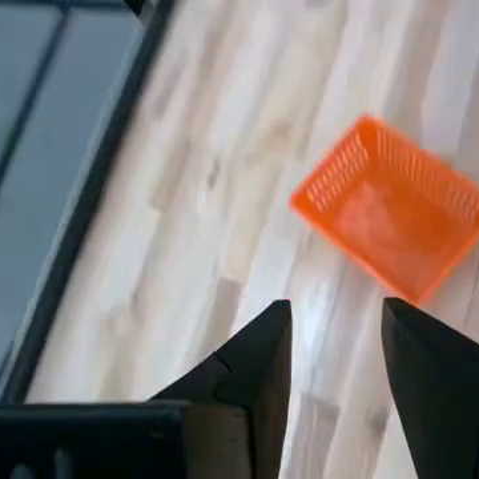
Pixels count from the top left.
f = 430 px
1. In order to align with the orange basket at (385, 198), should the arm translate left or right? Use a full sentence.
The side of the gripper that the orange basket at (385, 198) is on is the right.
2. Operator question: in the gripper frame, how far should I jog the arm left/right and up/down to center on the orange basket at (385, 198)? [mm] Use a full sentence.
To center the orange basket at (385, 198) on the tool axis, the gripper moves 80 mm to the right and 52 mm down.
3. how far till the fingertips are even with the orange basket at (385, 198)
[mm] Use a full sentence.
Moving straight along its axis, the tool tip reaches the level of the orange basket at (385, 198) after 332 mm.
